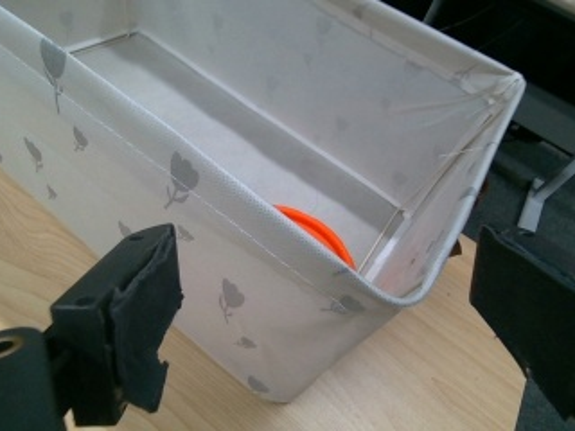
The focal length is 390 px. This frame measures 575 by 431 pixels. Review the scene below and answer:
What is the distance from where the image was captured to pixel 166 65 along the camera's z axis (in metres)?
0.52

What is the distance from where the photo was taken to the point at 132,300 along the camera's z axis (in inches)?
2.71

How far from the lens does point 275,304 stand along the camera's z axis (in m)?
0.20

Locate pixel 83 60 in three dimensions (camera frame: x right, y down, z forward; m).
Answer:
(-0.255, -0.194, 0.489)

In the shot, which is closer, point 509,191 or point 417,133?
point 417,133

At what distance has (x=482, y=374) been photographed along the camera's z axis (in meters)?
0.36

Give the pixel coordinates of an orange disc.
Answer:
[315,236]

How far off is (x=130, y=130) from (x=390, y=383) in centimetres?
28.6

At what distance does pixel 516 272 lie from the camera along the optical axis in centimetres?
7.7

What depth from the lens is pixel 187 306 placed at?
275 millimetres

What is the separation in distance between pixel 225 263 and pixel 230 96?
1.176ft

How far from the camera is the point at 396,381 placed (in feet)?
1.10

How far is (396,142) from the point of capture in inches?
16.77

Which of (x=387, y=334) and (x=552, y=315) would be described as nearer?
(x=552, y=315)

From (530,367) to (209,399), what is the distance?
0.876 feet

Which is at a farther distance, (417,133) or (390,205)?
(390,205)

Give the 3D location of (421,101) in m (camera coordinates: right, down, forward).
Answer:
(0.133, -0.113, 0.384)

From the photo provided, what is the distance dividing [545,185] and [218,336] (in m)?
1.86
